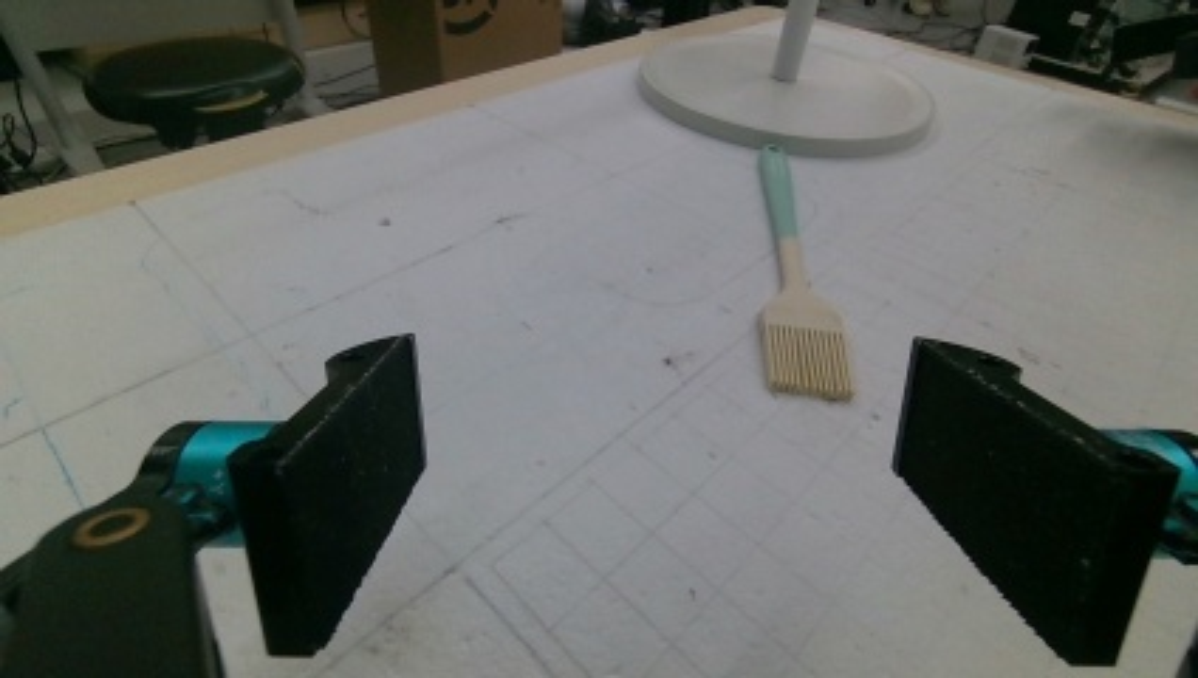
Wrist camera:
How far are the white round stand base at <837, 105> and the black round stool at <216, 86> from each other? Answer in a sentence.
Going straight from the white round stand base at <837, 105> to the black round stool at <216, 86> covers 91.1 cm.

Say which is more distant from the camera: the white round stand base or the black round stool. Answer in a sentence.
Of the pair the white round stand base and the black round stool, the one farther out is the black round stool.

